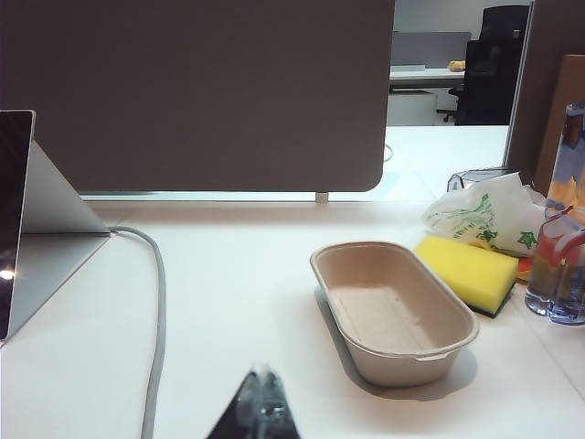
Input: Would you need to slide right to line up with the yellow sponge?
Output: yes
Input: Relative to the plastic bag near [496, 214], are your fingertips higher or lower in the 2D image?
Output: lower
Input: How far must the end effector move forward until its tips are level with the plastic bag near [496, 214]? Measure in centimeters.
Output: ~34.6 cm
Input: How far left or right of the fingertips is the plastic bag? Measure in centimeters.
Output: right 22.6 cm
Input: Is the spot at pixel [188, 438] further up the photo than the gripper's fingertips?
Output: no
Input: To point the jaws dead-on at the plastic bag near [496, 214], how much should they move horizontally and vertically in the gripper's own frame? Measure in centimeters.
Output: right 22.6 cm and down 16.0 cm
